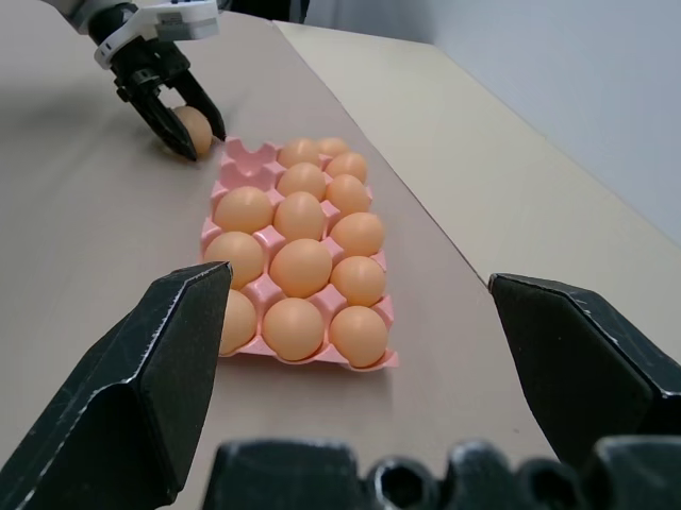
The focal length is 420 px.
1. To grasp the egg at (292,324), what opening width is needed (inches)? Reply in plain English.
Approximately 1.5 in.
